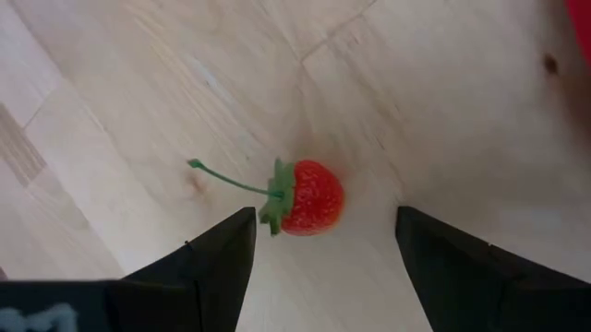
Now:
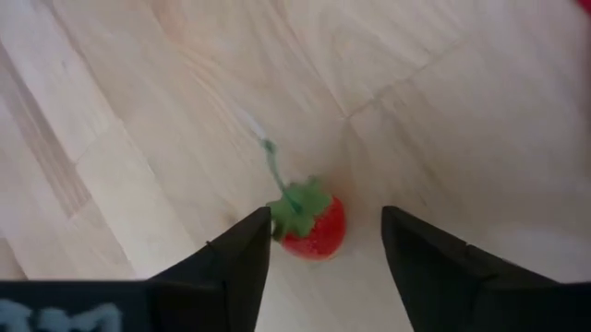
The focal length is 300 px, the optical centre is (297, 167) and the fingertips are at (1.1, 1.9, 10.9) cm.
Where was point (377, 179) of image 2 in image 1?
[334, 126]
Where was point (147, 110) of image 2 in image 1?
[93, 65]
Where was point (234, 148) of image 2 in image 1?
[187, 100]
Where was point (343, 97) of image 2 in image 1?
[295, 38]
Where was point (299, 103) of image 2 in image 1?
[251, 47]
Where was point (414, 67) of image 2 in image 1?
[365, 2]
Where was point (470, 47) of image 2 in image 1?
out of view
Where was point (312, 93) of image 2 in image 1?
[263, 35]
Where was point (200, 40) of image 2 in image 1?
out of view
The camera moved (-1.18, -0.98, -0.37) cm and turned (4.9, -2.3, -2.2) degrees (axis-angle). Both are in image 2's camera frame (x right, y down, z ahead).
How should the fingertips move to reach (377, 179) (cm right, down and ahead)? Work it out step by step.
In image 1: (334, 126)
Lens distortion: small
Corrected for the turn = (334, 126) rotated by (-4.9, 2.3, 2.2) degrees = (347, 153)
Shift in x = 347 - 377 = -30 px
Pixels from centre = 347 - 297 = 50 px
Depth = (focal length * move right - pixels from centre * move ahead) / shift = (300 * (-1.18) - 50 * (-0.37)) / (-30) = (-354 - (-18.5)) / (-30) = -335.5 / (-30) = 11.2 cm
Right of the camera = (x - centre x) * depth / focal length = (377 - 297) * 11.2 / 300 = 3.0 cm
Down from the camera = (y - centre y) * depth / focal length = (179 - 167) * 11.2 / 300 = 0.4 cm
Offset = (right, down, depth) - fingertips = (3.0, 0.4, 11.2) - (1.1, 1.9, 10.9) = (1.9, -1.5, 0.3) cm
Between the fingers? maybe
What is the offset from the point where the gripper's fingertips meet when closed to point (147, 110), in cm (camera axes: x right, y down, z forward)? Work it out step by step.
In image 1: (93, 65)
Lens distortion: small
Corrected for the turn = (93, 65) rotated by (-4.9, 2.3, 2.2) degrees = (118, 88)
Shift in x = 118 - 147 = -29 px
Pixels from centre = 118 - 297 = -179 px
Depth = (focal length * move right - pixels from centre * move ahead) / shift = (300 * (-1.18) - (-179) * (-0.37)) / (-29) = (-354 - 66.23) / (-29) = -420.23 / (-29) = 14.5 cm
Right of the camera = (x - centre x) * depth / focal length = (147 - 297) * 14.5 / 300 = -7.2 cm
Down from the camera = (y - centre y) * depth / focal length = (110 - 167) * 14.5 / 300 = -2.8 cm
Offset = (right, down, depth) - fingertips = (-7.2, -2.8, 14.5) - (1.1, 1.9, 10.9) = (-8.3, -4.7, 3.6) cm
Between the fingers? no
